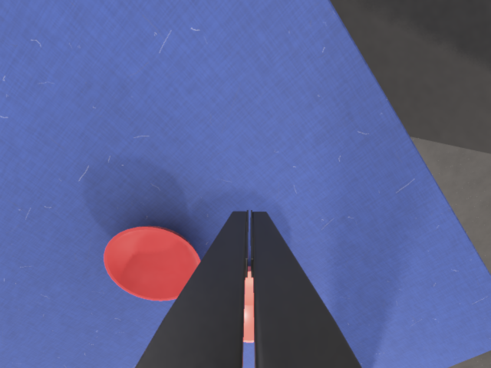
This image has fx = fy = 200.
> How far must the end effector travel sideways and vertically to aim directly at the bowl at column 150, row 262?
left: 10.9 centimetres and down: 11.7 centimetres
> Before approaching the point at column 172, row 156, how far must I move horizontally and vertically to be lined up?
left: 7.0 centimetres and up: 0.2 centimetres
> Given the gripper's current pointing direction, how far ahead of the fingertips is the point at column 341, row 297?
10.3 centimetres
> Current distance from fingertips to the point at column 60, row 347?
39.3 centimetres
> How far do I shift left or right to line up with the point at column 341, row 297?
right: 11.7 centimetres
> Suppose you drive the end effector forward by 4 centimetres. Would you still come up short of the bowl at column 150, row 262? True or false?
true
